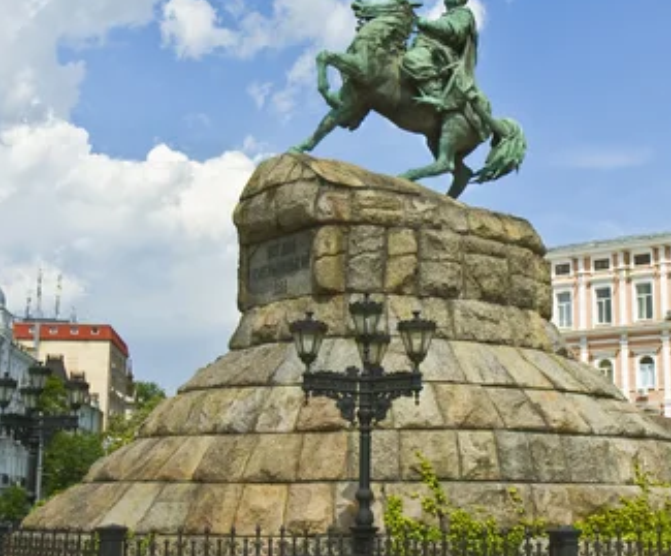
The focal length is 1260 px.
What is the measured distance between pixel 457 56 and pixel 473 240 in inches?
122

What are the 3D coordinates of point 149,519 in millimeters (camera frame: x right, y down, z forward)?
(-1997, 2605, 13846)

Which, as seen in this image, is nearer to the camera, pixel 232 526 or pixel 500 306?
pixel 232 526

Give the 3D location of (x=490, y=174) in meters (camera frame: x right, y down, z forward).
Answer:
(2.33, -1.55, 18.80)

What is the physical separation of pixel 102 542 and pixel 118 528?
0.70 feet

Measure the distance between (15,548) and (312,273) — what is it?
5125mm

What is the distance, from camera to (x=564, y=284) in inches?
2616

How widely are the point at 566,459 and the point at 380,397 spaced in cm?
325

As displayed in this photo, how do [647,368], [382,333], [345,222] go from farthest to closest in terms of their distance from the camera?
[647,368], [345,222], [382,333]

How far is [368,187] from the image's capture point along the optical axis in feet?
53.5

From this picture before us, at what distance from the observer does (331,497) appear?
13.5 metres

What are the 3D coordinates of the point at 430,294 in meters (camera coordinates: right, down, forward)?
(1.24, 0.22, 16.41)

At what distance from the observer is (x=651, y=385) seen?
62687 mm

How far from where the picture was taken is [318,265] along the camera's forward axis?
16.1 metres

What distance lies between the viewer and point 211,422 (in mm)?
15208

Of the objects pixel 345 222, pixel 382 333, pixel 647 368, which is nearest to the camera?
pixel 382 333

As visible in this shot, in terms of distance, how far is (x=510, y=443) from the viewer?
572 inches

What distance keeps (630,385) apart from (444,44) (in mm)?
47955

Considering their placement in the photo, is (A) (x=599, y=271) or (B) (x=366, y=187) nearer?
(B) (x=366, y=187)

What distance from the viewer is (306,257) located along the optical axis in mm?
16340

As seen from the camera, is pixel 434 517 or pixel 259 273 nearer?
pixel 434 517

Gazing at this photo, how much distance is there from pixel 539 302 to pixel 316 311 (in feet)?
12.0

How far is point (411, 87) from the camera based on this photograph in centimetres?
1809
